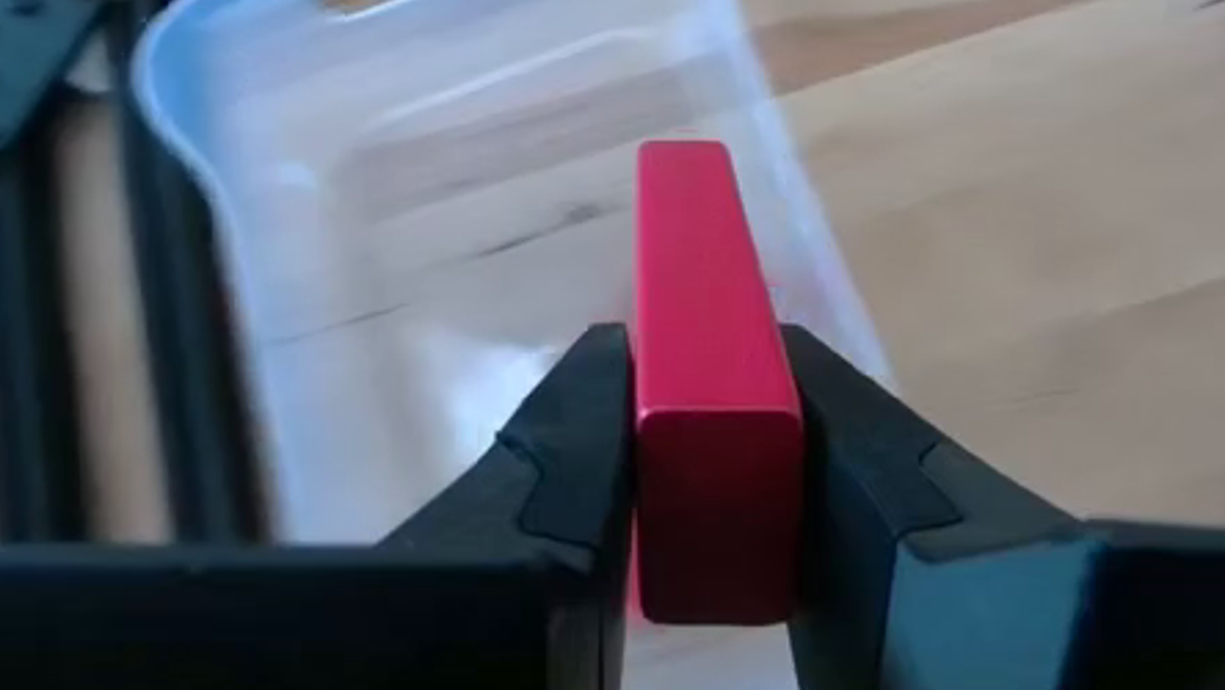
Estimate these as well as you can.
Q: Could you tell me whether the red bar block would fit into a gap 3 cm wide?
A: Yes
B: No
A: A: Yes
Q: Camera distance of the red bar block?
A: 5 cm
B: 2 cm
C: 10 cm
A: C: 10 cm
